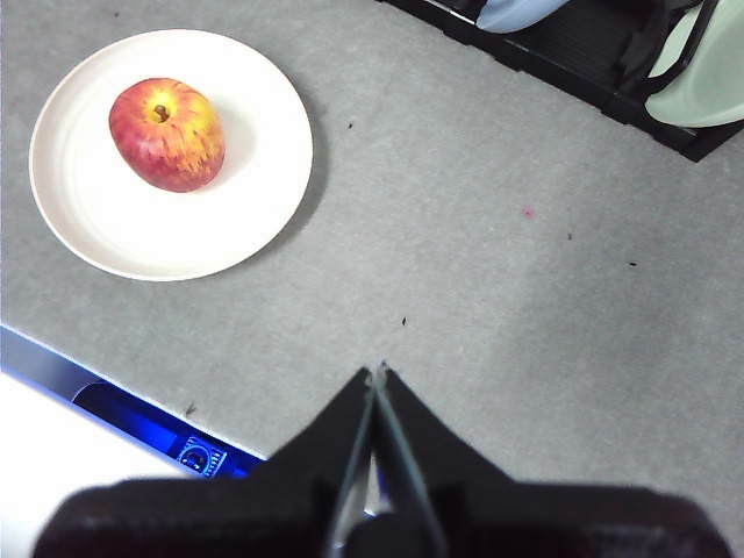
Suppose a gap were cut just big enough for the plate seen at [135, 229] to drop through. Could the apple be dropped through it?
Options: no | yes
yes
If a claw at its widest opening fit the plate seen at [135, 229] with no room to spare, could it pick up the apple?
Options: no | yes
yes
